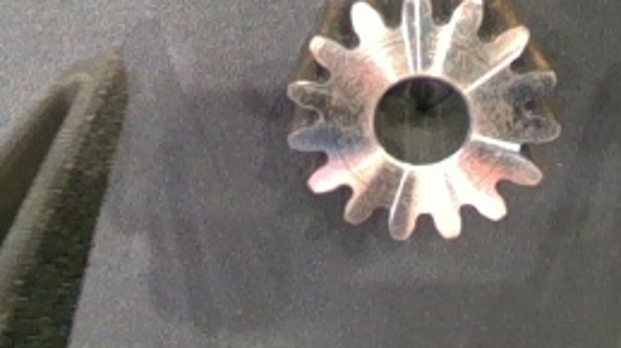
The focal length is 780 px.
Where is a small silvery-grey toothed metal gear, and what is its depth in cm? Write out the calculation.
Pixel: (423, 58)
Edge pixels: (306, 52), (523, 149)
Size in pixels = sqrt((523 - 306)**2 + (149 - 52)**2) = 238 px
True size ~ 3.4 cm
Depth = focal length * true size / size in pixels = 780 * 3.4 / 238 = 11.1 cm
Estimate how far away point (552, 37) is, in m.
0.140
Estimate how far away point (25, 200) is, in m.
0.092
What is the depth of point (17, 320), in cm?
7.9
